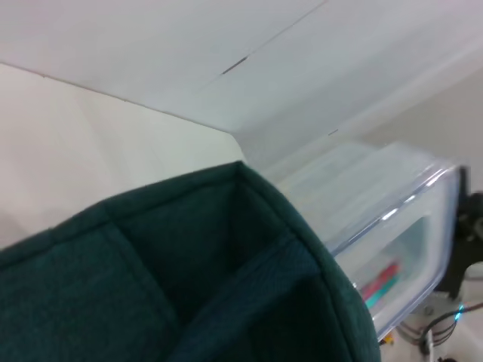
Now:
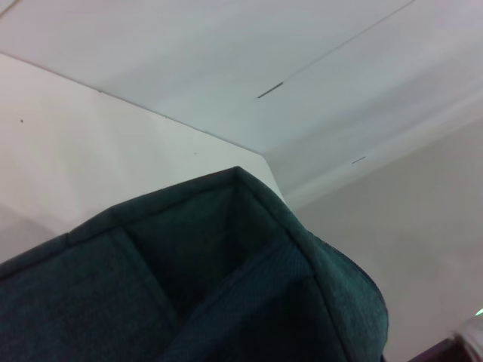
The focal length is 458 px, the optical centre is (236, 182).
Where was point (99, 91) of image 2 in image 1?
[42, 76]
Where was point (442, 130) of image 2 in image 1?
[414, 98]
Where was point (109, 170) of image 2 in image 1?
[55, 162]
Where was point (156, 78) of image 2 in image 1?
[105, 59]
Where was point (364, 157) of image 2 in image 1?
[337, 129]
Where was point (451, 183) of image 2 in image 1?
[424, 151]
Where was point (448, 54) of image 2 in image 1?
[416, 21]
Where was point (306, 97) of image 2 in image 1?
[271, 72]
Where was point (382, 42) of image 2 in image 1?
[347, 11]
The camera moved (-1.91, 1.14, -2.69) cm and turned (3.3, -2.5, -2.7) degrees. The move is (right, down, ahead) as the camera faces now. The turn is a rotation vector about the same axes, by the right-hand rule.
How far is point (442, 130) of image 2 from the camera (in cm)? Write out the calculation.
Match in image 1: (414, 98)
Lens distortion: small
Corrected for the turn = (414, 98) rotated by (-3.3, 2.5, 2.7) degrees = (439, 133)
Disparity in x = 439 - 442 = -3 px, too small to triangulate
Depth by eye: about 125.7 cm
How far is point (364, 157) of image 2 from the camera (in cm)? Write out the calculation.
Match in image 1: (337, 129)
Lens distortion: small
Corrected for the turn = (337, 129) rotated by (-3.3, 2.5, 2.7) degrees = (359, 160)
Disparity in x = 359 - 364 = -5 px, too small to triangulate
Depth by eye: about 121.1 cm
